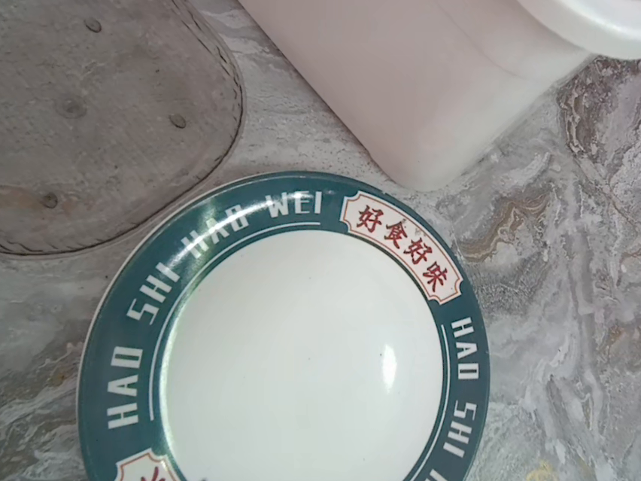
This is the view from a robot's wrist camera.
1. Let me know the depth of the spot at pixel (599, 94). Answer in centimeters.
35.3 cm
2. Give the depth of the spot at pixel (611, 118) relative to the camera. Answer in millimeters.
348 mm
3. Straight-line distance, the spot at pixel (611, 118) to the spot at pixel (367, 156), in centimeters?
20.3 cm
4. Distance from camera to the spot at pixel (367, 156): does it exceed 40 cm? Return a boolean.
false
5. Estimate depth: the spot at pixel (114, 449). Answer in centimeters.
23.1 cm
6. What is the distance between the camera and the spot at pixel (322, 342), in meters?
0.264 m
